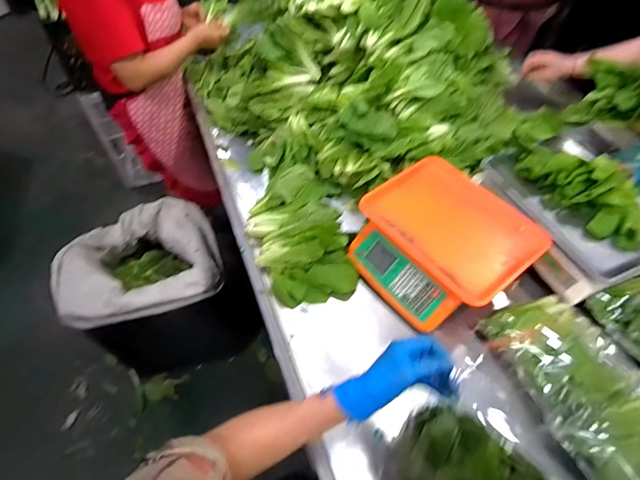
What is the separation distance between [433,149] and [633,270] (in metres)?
0.448

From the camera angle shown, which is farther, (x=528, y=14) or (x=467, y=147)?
(x=528, y=14)

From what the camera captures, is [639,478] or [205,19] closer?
[639,478]

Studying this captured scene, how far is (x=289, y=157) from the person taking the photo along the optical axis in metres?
0.946

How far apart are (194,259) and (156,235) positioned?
0.312 meters

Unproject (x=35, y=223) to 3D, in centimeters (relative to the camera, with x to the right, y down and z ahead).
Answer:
(-153.9, -8.7, 193.1)

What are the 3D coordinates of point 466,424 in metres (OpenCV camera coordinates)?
(0.172, 0.219, 0.456)

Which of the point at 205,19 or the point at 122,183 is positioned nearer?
the point at 205,19

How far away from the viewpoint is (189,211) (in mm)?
1218

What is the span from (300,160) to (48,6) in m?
1.281

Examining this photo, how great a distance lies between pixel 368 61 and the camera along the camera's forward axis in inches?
38.45

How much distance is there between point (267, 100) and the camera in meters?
1.036

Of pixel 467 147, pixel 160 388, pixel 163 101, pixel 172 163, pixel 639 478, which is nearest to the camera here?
pixel 639 478

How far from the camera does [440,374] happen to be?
45.6 centimetres

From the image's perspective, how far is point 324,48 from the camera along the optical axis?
1.055m

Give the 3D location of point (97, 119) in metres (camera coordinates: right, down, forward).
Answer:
(-1.091, -0.588, 1.768)

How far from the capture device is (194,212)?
4.000 ft

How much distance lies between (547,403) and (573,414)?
0.035m

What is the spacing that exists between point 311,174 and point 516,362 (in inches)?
22.50

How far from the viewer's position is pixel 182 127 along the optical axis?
126.7cm

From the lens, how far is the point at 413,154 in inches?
35.90

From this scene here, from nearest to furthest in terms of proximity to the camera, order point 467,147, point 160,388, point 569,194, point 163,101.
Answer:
point 569,194
point 467,147
point 163,101
point 160,388

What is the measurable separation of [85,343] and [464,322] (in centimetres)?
150.3
